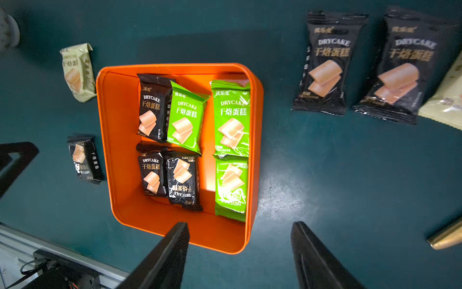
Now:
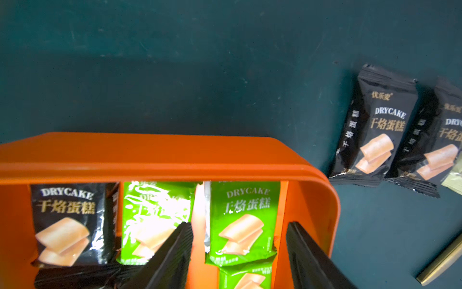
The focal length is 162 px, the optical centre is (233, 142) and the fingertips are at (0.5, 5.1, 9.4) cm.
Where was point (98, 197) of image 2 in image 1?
[161, 102]
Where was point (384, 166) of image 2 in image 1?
[337, 88]
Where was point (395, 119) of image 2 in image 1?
[339, 47]
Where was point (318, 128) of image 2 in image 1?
[284, 66]
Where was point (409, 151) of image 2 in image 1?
[370, 78]
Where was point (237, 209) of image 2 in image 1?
[227, 113]
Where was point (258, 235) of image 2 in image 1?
[241, 136]
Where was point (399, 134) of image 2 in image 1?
[345, 58]
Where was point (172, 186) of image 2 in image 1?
[192, 100]
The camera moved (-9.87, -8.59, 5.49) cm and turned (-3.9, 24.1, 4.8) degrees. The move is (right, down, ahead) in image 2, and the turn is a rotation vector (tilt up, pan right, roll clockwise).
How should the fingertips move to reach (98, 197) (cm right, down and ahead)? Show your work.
Same point in image 1: (161, 102)
Lens distortion: small, but non-square pixels can throw off triangulation
Estimated depth ≈ 10.3 cm
Right of the camera ≈ -8.6 cm
Down from the camera ≈ 3.3 cm
Offset = (right, down, depth) - fingertips = (-8.6, 3.3, 10.3) - (0.5, 5.1, 9.4) = (-9.1, -1.8, 0.9) cm
Is that point where the fingertips would close? no
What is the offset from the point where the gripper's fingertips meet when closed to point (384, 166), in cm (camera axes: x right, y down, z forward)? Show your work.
Same point in image 1: (337, 88)
Lens distortion: small
Without the rotation = (337, 88) rotated by (3.9, -24.1, -4.8) degrees = (254, 79)
Disparity in x = 254 - 384 = -130 px
Pixels from centre = 254 - 233 = 21 px
Depth = (focal length × move right - pixels from centre × move ahead) / disparity = (162 × (-9.87) - 21 × 5.49) / (-130) = (-1598.94 - 115.29) / (-130) = -1714.23 / (-130) = 13.2 cm
Right of the camera ≈ 12.4 cm
Down from the camera ≈ 1.8 cm
Offset = (right, down, depth) - fingertips = (12.4, 1.8, 13.2) - (0.5, 5.1, 9.4) = (11.9, -3.3, 3.8) cm
Is that point where the fingertips would close? no
